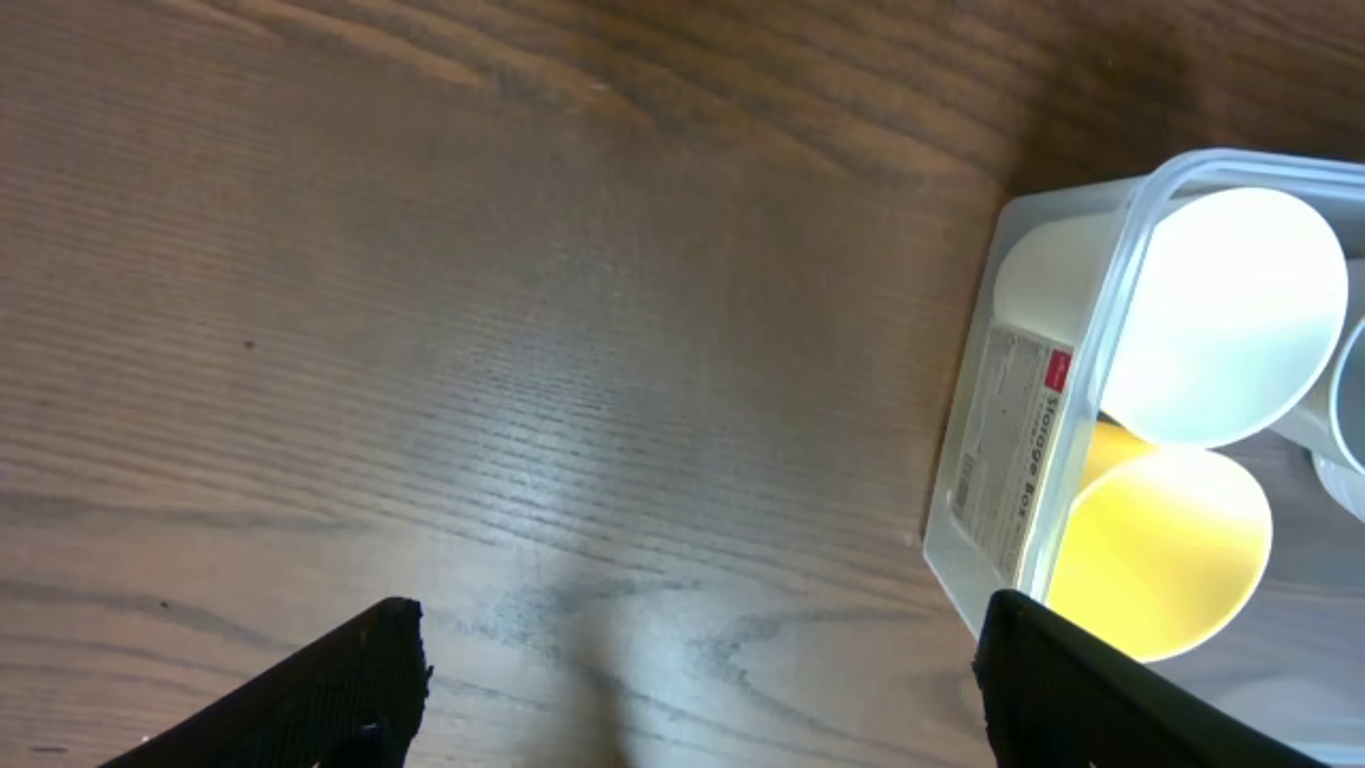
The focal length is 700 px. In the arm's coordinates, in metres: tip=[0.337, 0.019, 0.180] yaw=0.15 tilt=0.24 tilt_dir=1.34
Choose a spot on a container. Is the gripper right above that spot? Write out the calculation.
Container: at (1031, 380)
Spot straight below the gripper: (641, 361)
Gap right in the image ≈ 0.126 m
Gap up in the image ≈ 0.005 m (measured in the arm's xy plane; from this camera angle, the point appears below the landing spot)
Image right, in the arm's axes = (cos(yaw), sin(yaw)) = (cos(0.15), sin(0.15)) = (0.989, 0.149)
Image up, in the arm's axes = (-sin(yaw), cos(yaw)) = (-0.149, 0.989)
Move = gap right * image right + gap up * image up = 0.126 * (0.989, 0.149) + 0.005 * (-0.149, 0.989) = (0.124, 0.024) m
Goal = tip + move = (0.337, 0.019) + (0.124, 0.024) = (0.461, 0.043) m
Length of the move = sqrt(0.124^2 + 0.024^2) = 0.126 m
Lined up (within 0.02 m)? 0.126 >= 0.02, so no
